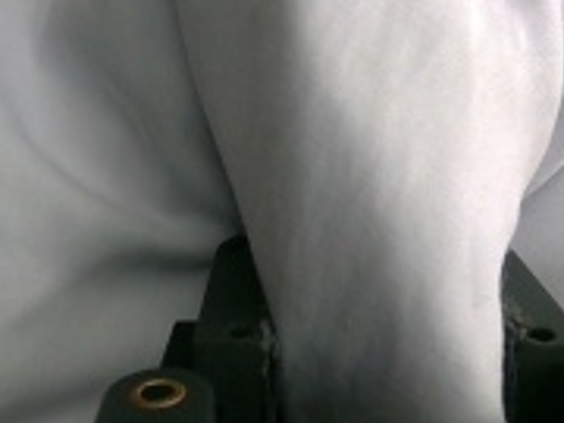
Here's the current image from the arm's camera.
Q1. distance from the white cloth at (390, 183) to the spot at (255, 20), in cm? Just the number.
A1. 2.4

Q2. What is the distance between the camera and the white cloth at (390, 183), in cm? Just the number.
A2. 7.3

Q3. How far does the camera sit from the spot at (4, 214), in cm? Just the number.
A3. 9.2

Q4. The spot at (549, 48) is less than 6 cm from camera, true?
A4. no

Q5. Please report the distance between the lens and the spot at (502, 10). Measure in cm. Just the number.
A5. 7.9

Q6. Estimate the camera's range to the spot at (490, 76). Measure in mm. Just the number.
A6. 78

